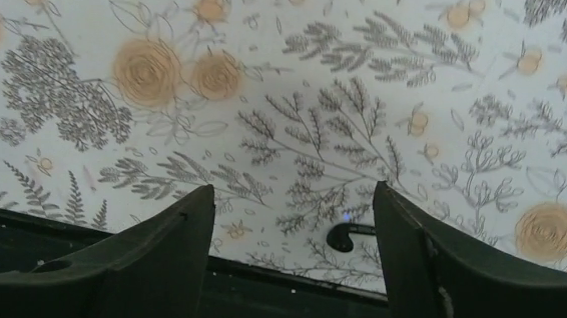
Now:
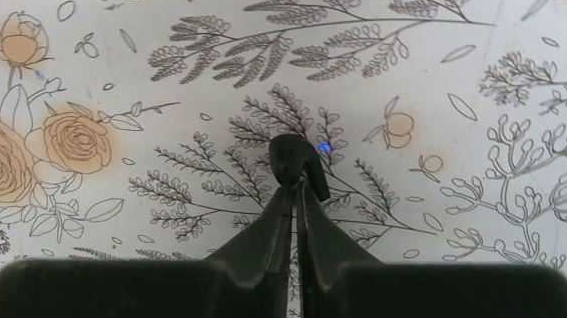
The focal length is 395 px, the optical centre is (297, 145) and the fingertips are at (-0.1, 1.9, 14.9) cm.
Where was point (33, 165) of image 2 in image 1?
[177, 84]
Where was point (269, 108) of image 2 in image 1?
[346, 89]
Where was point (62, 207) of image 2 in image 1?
[182, 119]
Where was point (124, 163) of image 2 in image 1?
[240, 99]
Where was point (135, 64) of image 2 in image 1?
[276, 40]
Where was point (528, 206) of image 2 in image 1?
[481, 195]
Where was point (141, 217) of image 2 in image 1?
[234, 140]
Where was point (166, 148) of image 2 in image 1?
[272, 97]
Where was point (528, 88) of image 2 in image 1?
[495, 118]
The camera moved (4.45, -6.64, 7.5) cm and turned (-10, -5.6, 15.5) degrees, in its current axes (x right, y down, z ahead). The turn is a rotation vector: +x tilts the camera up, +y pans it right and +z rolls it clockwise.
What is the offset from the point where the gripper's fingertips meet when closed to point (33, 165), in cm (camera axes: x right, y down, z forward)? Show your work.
In image 1: (177, 84)
Lens distortion: small
Without the rotation = (177, 84) rotated by (10, 5.6, -15.5) degrees = (193, 44)
Shift in x = 193 − 33 = 160 px
Pixels from centre = 193 − 297 = -104 px
Depth = (focal length × move right − pixels from centre × move ahead) ÷ shift = (395 × 4.45 − (-104) × 7.5) ÷ 160 = (1757.75 − (-780)) ÷ 160 = 2537.75 ÷ 160 = 15.9 cm
Right of the camera ≈ -10.8 cm
Down from the camera ≈ 0.8 cm
From the fingertips = (right, down, depth) − fingertips = (-10.8, 0.8, 15.9) − (-0.1, 1.9, 14.9) = (-10.7, -1.1, 1.0) cm
Is that point where the fingertips would close? no
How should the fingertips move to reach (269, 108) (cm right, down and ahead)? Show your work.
In image 1: (346, 89)
Lens distortion: small
Without the rotation = (346, 89) rotated by (10, 5.6, -15.5) degrees = (361, -2)
Shift in y = -2 − 108 = -110 px
Pixels from centre = -2 − 145 = -147 px
Depth = (focal length × move down − pixels from centre × move ahead) ÷ shift = (395 × (-6.64) − (-147) × 7.5) ÷ (-110) = (-2622.8 − (-1102.5)) ÷ (-110) = -1520.3 ÷ (-110) = 13.8 cm
Right of the camera = (x − centre x) × depth ÷ focal length = (269 − 297) × 13.8 ÷ 395 = -1.0 cm
Down from the camera = (y − centre y) × depth ÷ focal length = (108 − 145) × 13.8 ÷ 395 = -1.3 cm
From the fingertips = (right, down, depth) − fingertips = (-1.0, -1.3, 13.8) − (-0.1, 1.9, 14.9) = (-0.9, -3.2, -1.1) cm
Is that point where the fingertips would close? no
